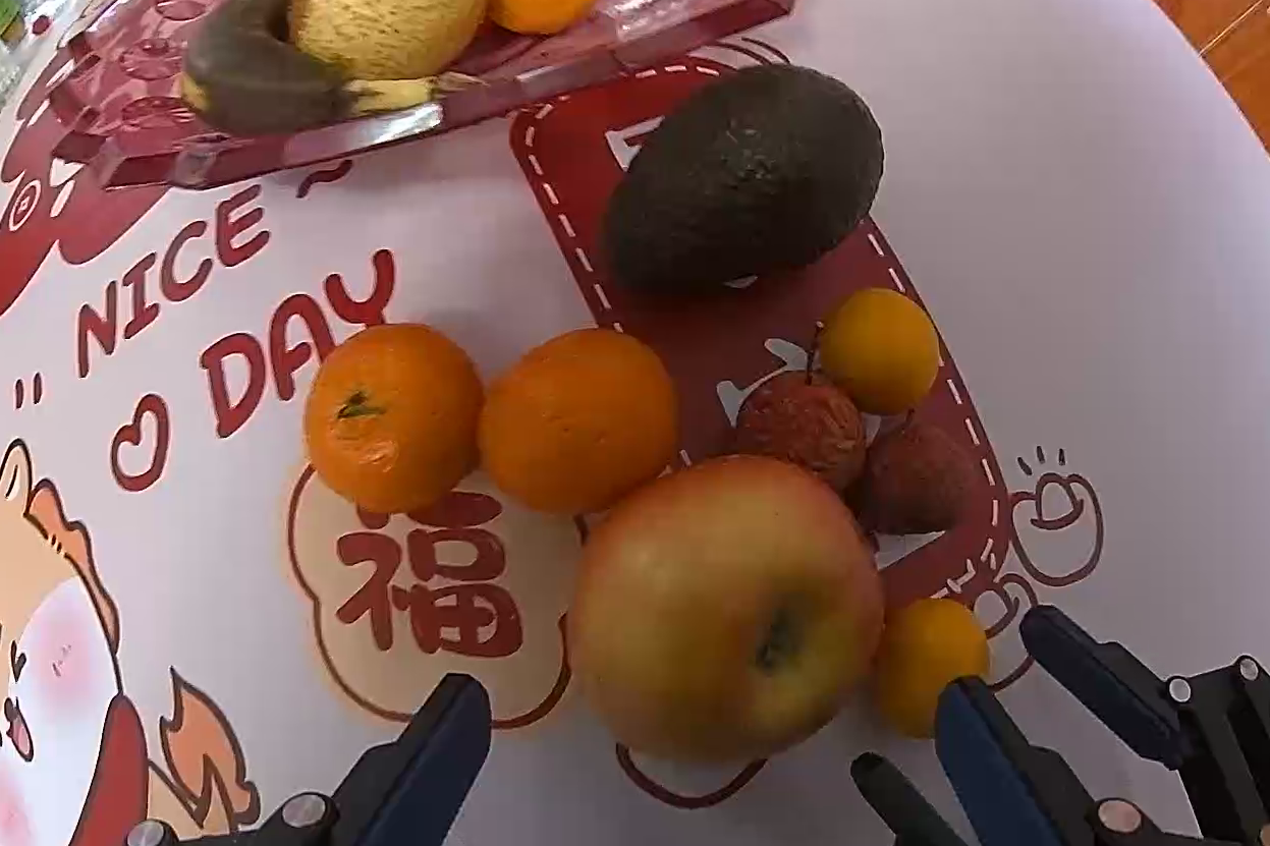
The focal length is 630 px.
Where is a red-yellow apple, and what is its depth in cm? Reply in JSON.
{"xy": [728, 600], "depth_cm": 10.2}
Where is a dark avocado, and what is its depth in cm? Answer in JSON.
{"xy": [762, 172], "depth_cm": 12.8}
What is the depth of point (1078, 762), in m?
0.17
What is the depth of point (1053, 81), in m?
0.22
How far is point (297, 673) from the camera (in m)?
0.14
